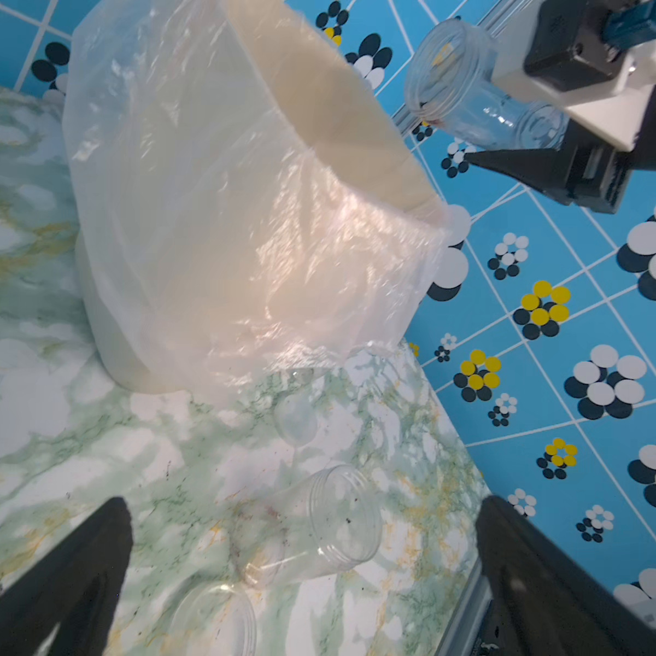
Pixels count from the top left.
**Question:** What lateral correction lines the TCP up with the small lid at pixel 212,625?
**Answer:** Left by 0.066m.

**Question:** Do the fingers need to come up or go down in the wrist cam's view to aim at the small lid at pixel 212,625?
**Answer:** Down.

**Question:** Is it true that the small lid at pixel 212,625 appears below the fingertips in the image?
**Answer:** Yes.

